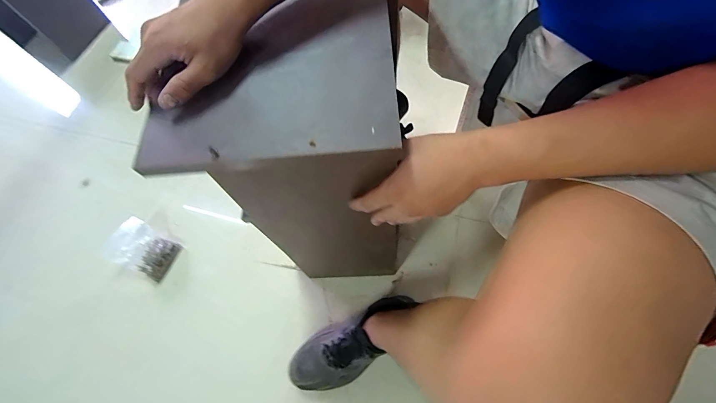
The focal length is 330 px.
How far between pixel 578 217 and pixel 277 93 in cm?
30.0

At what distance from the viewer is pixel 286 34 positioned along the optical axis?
1.247ft

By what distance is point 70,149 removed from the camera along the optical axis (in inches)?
36.77

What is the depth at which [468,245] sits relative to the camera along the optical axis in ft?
2.44

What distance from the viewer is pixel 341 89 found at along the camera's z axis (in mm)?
330

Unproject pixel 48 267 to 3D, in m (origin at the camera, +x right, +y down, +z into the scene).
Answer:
(-0.759, 0.162, 0.799)

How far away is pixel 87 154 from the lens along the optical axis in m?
0.95

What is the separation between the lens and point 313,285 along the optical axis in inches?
31.92

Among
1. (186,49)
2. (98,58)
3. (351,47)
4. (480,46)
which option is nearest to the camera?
(186,49)

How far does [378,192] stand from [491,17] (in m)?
0.31

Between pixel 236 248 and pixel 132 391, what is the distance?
0.37 metres

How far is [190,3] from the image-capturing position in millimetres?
317

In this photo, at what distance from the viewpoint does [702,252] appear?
0.739 feet

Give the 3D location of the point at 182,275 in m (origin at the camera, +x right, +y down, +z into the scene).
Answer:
(-0.442, 0.187, 0.821)

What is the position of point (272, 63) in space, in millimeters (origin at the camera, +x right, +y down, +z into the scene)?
(-93, -149, 352)

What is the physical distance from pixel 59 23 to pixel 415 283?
1.53 m

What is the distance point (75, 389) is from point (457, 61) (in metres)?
1.04

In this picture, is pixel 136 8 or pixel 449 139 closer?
pixel 449 139

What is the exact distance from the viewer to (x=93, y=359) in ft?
2.44

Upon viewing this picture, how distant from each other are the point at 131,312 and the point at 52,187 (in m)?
0.44

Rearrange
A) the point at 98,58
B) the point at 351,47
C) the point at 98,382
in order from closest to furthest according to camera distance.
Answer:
1. the point at 351,47
2. the point at 98,382
3. the point at 98,58

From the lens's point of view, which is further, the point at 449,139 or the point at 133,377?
the point at 133,377

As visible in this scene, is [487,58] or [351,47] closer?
[351,47]
